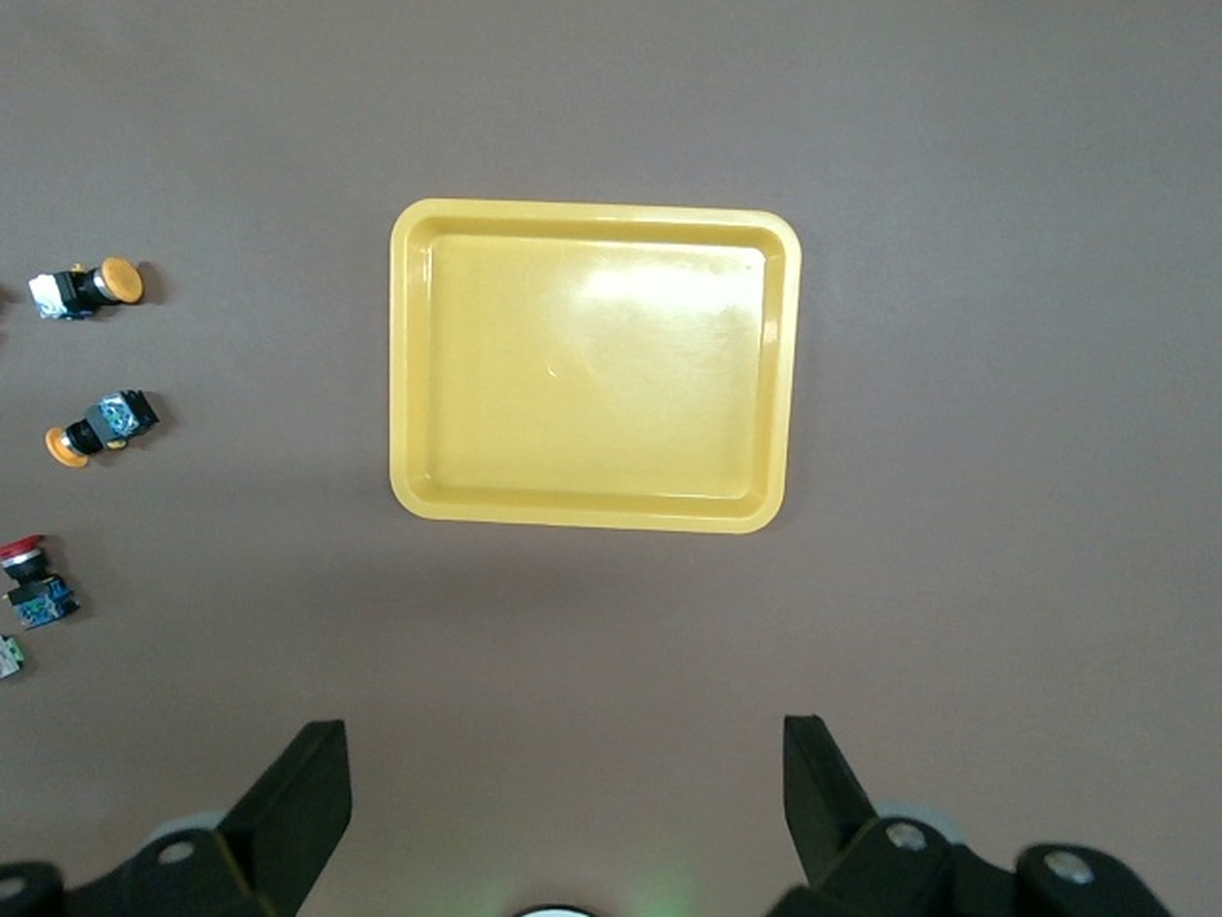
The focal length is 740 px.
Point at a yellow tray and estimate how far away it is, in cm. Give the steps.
Location: (592, 354)
Endpoints: (393, 357), (791, 373)
Apparent size = sqrt((791 - 393)**2 + (373 - 357)**2) = 398 px
True size ~ 33.1 cm
Depth = focal length * true size / apparent size = 740 * 33.1 / 398 = 61.5 cm
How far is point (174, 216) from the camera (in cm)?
63.2
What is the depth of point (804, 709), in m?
0.673
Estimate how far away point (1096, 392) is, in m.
0.622
